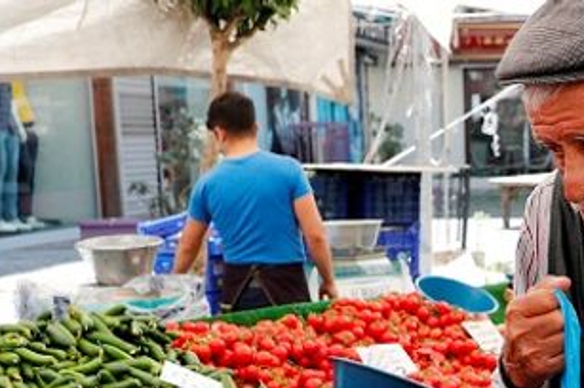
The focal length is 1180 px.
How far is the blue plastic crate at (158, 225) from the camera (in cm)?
818.8
